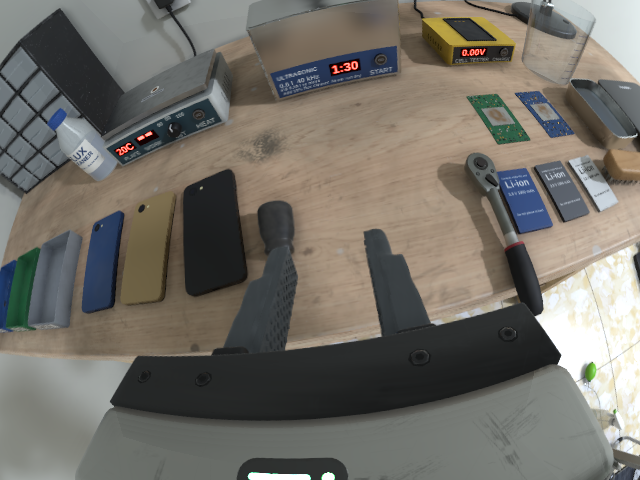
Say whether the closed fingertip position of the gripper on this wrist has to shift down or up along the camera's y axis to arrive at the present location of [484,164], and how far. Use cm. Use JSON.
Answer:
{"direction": "up", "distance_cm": 8.1}

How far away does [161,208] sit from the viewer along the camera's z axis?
32.9cm

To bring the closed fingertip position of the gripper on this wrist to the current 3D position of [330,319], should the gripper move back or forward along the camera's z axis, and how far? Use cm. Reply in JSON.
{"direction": "forward", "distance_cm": 8.9}

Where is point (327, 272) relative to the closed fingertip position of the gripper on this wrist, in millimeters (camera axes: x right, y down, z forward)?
(2, 21, 107)

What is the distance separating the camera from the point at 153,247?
1.001ft

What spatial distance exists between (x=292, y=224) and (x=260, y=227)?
2.9cm

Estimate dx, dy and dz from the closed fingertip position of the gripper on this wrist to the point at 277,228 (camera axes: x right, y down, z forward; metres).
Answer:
(-0.043, -0.018, 0.103)

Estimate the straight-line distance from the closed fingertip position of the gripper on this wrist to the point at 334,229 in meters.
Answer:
0.125

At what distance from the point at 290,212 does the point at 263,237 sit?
0.034 meters

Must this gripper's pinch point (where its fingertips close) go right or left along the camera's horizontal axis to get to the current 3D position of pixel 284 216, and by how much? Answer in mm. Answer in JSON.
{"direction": "left", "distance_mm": 37}

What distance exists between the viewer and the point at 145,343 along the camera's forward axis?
26.5 centimetres

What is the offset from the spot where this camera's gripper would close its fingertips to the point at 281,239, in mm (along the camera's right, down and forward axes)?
(-39, -8, 102)

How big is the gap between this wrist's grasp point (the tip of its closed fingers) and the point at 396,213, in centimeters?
14.0

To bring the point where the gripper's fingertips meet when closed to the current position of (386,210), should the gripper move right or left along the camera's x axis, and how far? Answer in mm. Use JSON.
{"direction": "right", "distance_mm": 59}

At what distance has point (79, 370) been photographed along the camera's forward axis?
2.226 feet

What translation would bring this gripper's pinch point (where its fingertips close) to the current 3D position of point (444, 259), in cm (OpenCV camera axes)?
(10.6, 1.0, 8.9)

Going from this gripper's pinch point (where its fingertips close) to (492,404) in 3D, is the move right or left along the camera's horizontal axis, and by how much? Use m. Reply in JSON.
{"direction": "right", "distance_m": 0.025}

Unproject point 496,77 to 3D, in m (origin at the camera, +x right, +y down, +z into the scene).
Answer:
(0.261, -0.240, 0.327)

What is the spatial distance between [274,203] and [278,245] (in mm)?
40

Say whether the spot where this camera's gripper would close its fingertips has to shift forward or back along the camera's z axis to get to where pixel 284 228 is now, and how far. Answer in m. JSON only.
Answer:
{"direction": "forward", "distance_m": 0.104}
